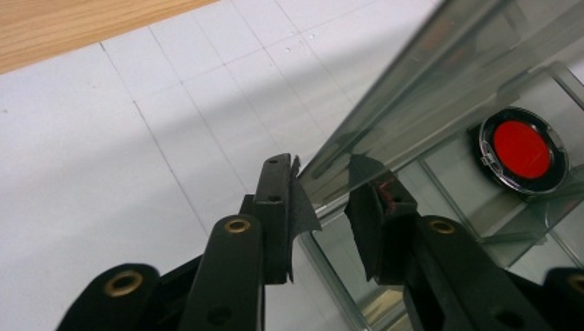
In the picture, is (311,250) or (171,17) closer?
(311,250)

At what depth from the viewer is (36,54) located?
0.655 ft

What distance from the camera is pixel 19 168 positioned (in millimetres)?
158

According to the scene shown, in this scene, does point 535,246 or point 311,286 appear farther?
point 535,246

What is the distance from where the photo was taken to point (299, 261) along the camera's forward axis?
163 millimetres

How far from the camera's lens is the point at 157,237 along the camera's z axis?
157 millimetres

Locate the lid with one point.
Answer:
[440, 90]

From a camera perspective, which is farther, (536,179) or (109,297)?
(536,179)

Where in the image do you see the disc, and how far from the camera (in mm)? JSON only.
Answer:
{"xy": [524, 149], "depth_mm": 194}

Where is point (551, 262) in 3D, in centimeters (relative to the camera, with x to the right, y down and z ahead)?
(16.1, 6.0, 18.4)

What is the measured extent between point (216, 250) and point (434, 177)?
0.17 metres

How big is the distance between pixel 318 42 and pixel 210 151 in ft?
0.37

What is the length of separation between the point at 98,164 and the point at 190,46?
9.5 cm

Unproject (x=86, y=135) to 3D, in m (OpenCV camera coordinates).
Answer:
(-0.117, -0.017, 0.169)

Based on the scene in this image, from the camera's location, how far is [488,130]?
19.4 centimetres

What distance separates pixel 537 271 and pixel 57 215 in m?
0.28

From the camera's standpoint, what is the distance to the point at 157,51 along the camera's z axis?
19.4 centimetres

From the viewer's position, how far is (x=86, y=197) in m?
0.16

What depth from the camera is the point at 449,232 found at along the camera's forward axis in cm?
6.9
